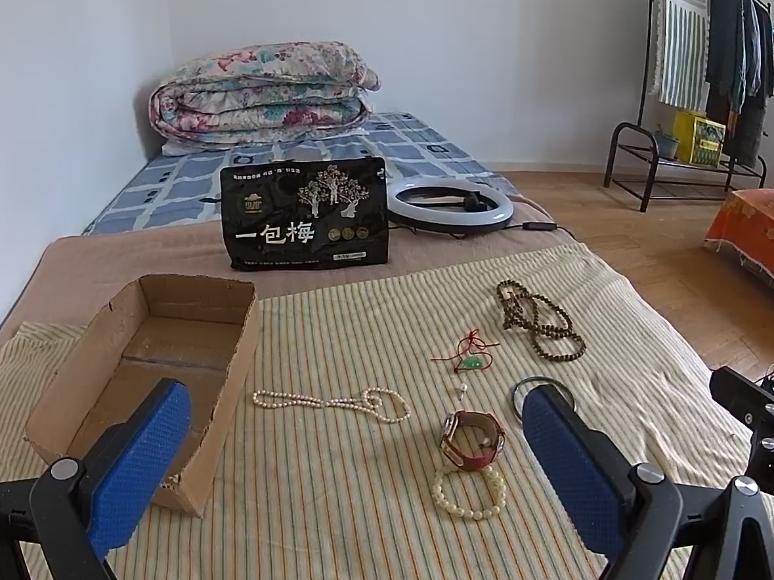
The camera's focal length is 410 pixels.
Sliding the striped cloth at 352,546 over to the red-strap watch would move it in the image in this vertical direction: up.
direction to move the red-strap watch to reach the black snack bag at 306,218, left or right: left
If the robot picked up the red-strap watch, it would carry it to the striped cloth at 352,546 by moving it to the left in the frame.
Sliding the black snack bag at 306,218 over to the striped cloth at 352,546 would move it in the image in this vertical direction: down.
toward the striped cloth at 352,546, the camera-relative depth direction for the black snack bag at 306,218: closer
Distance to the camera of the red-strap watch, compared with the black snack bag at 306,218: closer.
